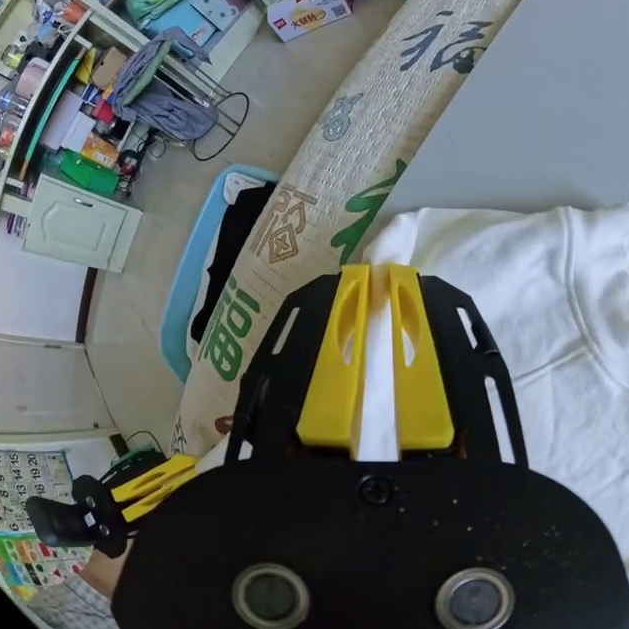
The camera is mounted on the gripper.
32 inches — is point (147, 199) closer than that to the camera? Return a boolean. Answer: False
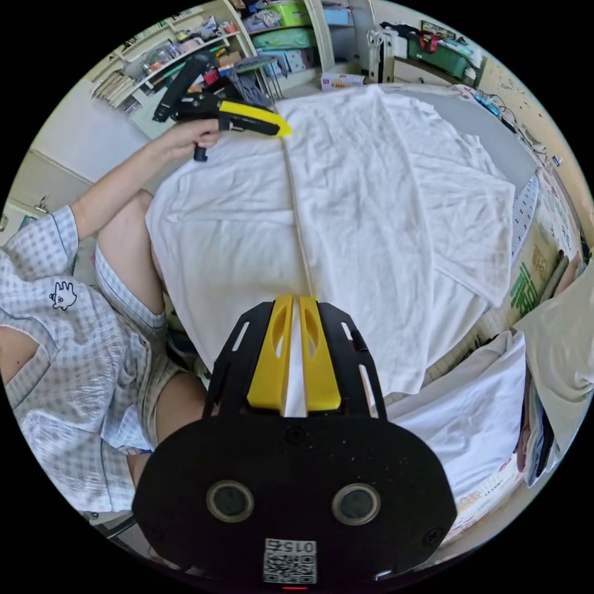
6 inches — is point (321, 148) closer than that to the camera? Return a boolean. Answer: False
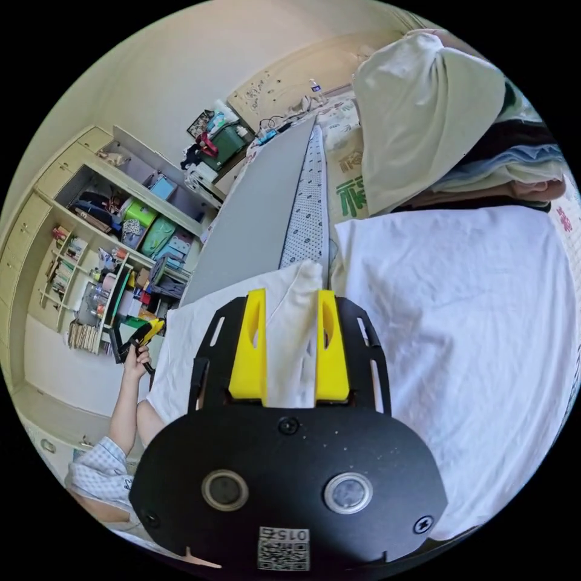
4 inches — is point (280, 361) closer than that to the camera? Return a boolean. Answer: False
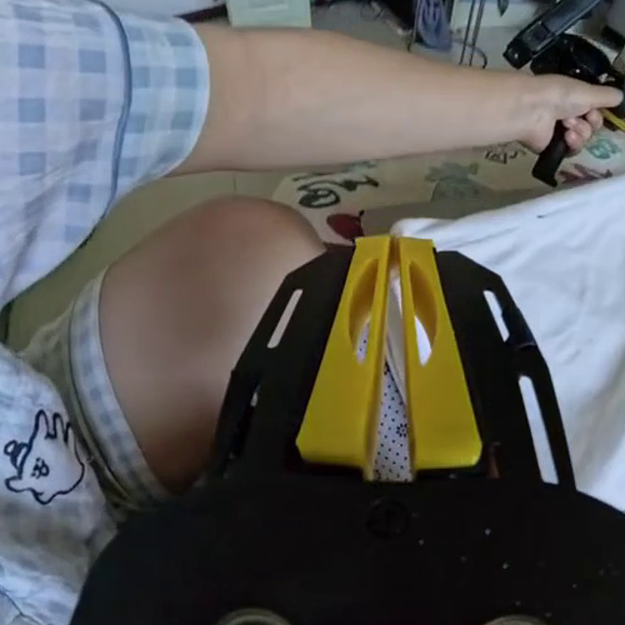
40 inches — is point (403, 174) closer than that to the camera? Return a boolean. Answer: True
